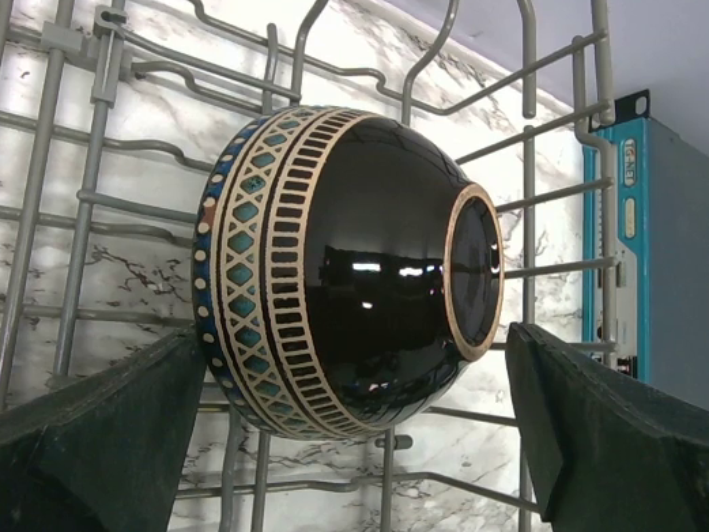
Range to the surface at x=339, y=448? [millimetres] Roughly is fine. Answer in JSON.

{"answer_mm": 227}

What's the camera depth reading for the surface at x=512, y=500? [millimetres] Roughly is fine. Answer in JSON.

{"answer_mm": 206}

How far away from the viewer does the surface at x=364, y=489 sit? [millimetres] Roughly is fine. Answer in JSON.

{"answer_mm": 232}

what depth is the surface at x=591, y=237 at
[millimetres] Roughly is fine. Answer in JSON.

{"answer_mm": 340}

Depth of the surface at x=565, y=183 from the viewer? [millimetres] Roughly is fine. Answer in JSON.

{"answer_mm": 341}

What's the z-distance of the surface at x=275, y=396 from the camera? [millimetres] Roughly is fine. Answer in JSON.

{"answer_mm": 128}

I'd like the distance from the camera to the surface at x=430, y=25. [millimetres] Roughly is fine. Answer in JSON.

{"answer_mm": 279}

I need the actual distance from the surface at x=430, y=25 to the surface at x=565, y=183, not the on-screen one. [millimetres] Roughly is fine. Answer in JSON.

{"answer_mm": 136}

